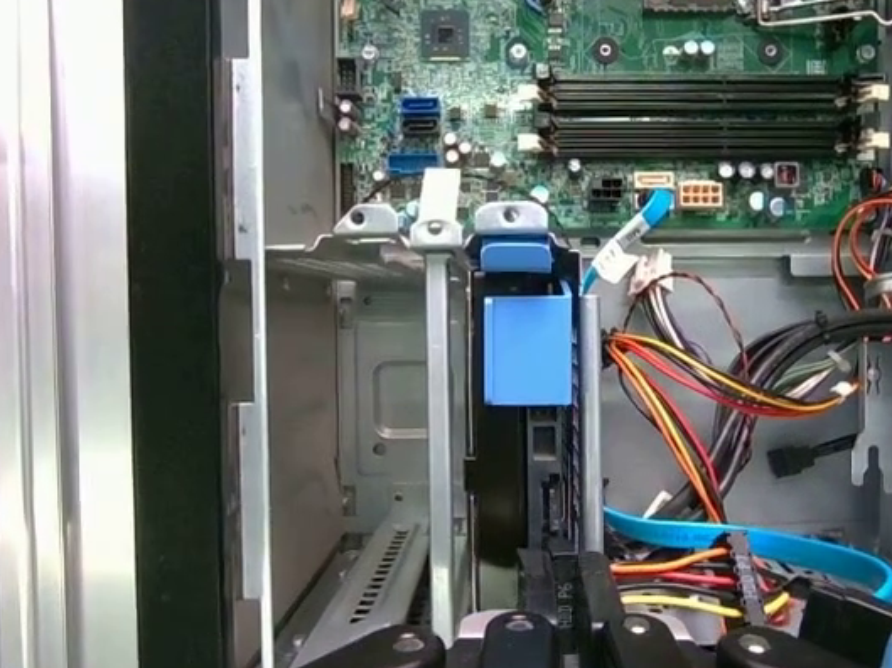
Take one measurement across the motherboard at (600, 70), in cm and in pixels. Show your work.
Physical size ≈ 24.3 cm
Edge pixels: (338, 70), (875, 70)
Size in pixels = 875 - 338 = 537 px
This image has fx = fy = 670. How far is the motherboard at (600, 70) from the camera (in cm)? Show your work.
Distance = focal length × physical size / size in pixels = 670 × 24.3 / 537 = 30.3 cm
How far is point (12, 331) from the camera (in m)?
0.141
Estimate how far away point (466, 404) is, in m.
0.166
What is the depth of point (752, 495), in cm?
32.1
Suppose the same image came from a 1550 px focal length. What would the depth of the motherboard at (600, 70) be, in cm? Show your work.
Distance = focal length × physical size / size in pixels = 1550 × 24.3 / 537 = 70.1 cm
